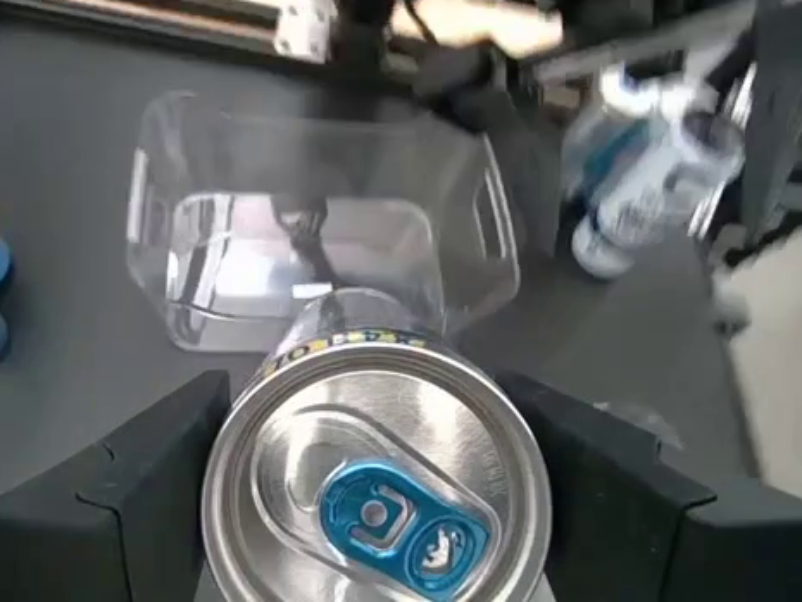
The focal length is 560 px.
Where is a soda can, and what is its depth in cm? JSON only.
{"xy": [376, 492], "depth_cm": 8.1}
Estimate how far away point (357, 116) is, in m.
0.565
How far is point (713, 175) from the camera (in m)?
0.390
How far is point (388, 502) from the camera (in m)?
0.081
